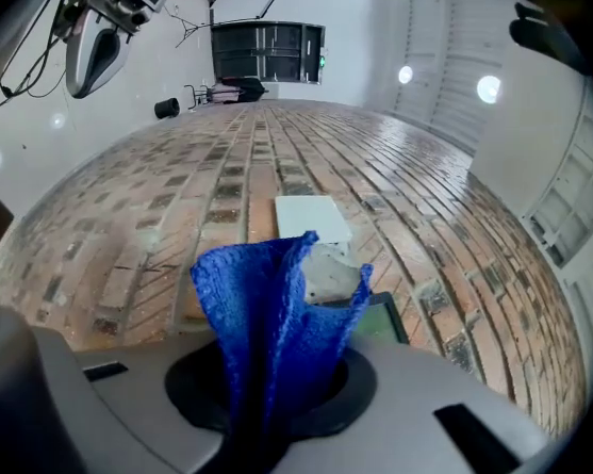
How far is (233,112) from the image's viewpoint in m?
1.093

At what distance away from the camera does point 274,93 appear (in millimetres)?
3005

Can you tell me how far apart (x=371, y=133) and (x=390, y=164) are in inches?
18.45

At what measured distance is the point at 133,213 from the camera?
0.655ft

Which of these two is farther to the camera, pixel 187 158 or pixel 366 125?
pixel 366 125

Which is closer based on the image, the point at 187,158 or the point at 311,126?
the point at 187,158

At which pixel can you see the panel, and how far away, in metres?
(379, 320), 0.122 metres

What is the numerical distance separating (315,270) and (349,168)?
292 mm

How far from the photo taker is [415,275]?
0.172 metres

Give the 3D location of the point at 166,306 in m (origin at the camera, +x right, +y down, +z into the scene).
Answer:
(-0.124, 0.067, 0.118)

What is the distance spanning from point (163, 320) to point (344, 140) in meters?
0.693

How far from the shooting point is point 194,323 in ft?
0.372

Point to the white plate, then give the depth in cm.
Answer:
[311,218], 20.7 cm

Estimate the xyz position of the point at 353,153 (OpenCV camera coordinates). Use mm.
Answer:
(174, -247, 442)

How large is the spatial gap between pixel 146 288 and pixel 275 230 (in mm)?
165

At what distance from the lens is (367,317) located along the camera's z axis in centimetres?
12.3

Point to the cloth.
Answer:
[270, 309]

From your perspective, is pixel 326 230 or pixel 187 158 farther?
pixel 187 158

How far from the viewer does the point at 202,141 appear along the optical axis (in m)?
0.477

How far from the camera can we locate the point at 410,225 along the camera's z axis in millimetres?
237
